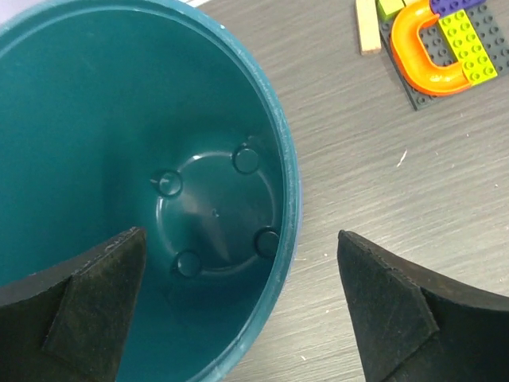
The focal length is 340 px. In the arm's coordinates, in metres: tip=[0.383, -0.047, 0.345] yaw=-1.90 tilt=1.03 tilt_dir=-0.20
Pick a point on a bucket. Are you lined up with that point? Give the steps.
Bucket: pixel (106, 129)
Going straight down, the gripper lands at: (296, 239)
Gap right in the picture ≈ -0.161 m
Gap up in the picture ≈ 0.101 m
Picture right, in the arm's axes = (cos(yaw), sin(yaw)) = (cos(-1.90), sin(-1.90)) = (-0.323, -0.946)
Picture up, in the arm's axes = (-sin(yaw), cos(yaw)) = (0.946, -0.323)
Move = gap right * picture right + gap up * picture up = -0.161 * (-0.323, -0.946) + 0.101 * (0.946, -0.323) = (0.148, 0.120) m
Goal = tip + move = (0.383, -0.047) + (0.148, 0.120) = (0.531, 0.073) m
Distance to move = sqrt(0.148^2 + 0.120^2) = 0.191 m
Lined up (within 0.02 m)? 0.191 >= 0.02, so no
